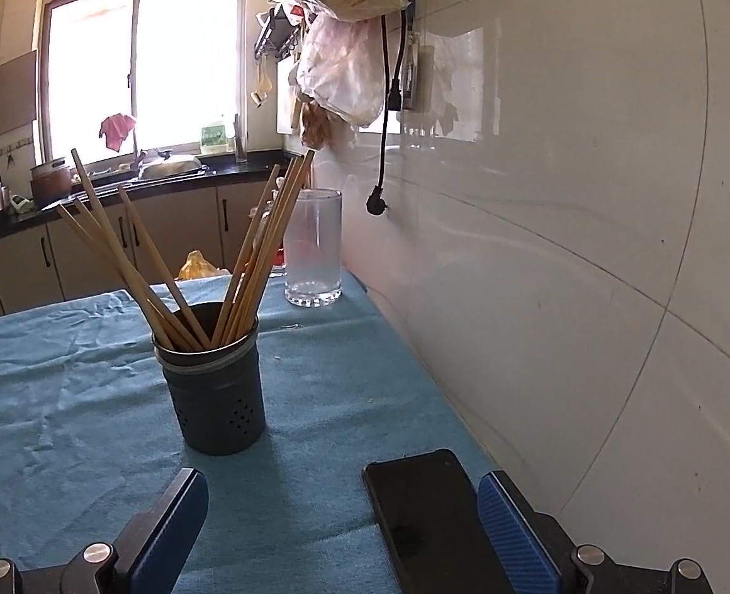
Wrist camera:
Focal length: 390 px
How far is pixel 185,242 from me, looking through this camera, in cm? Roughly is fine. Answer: 142 centimetres
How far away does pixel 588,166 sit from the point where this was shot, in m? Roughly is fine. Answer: 0.30 metres
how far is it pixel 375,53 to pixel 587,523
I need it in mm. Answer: 787 millimetres
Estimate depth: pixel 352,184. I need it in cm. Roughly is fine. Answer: 93 centimetres
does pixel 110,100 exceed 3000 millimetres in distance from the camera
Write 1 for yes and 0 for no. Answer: 0
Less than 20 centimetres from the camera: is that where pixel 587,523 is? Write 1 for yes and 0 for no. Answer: 0
